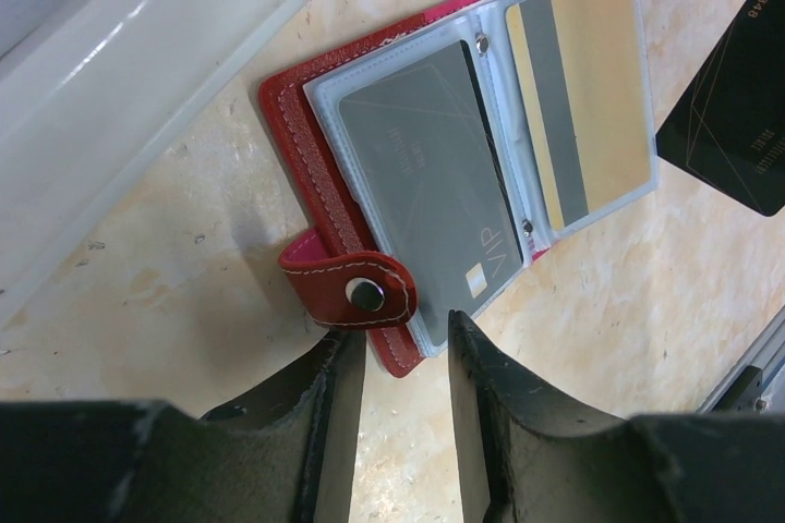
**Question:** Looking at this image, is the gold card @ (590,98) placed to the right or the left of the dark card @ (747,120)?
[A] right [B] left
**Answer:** [B]

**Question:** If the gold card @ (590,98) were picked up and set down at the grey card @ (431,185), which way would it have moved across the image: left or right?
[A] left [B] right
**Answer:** [A]

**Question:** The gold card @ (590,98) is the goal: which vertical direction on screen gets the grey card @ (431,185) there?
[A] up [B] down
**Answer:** [A]

